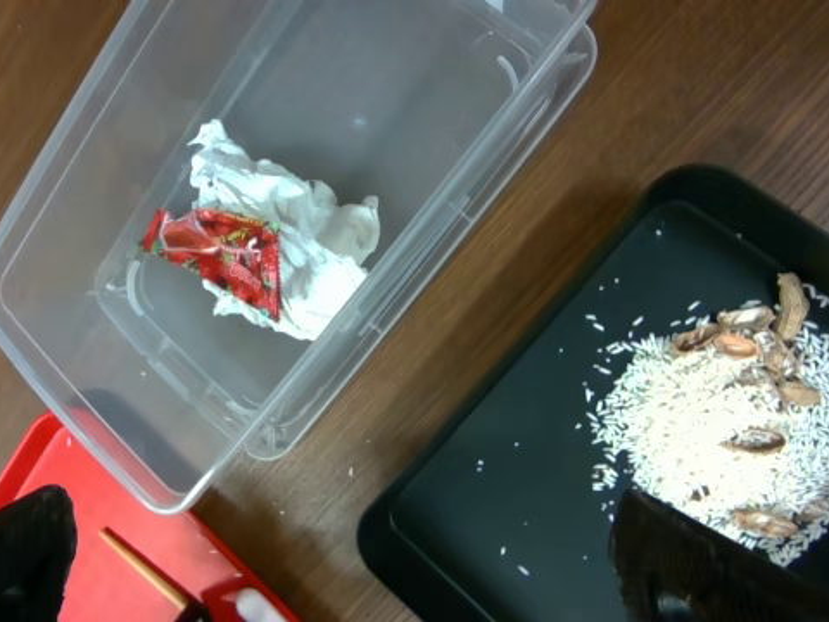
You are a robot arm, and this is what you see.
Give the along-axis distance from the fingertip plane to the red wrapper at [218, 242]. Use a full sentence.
The along-axis distance from the fingertips to the red wrapper at [218, 242] works out to 25 centimeters.
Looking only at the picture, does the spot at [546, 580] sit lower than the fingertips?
Yes.
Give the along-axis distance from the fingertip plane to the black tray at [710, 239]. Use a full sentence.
The along-axis distance from the fingertips to the black tray at [710, 239] works out to 21 centimeters.
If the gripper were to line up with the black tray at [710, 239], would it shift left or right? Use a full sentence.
The side of the gripper that the black tray at [710, 239] is on is the right.
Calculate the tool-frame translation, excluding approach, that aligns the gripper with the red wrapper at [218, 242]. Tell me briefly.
Shift 8 centimeters to the left and 3 centimeters down.
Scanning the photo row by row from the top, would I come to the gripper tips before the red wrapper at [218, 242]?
No.
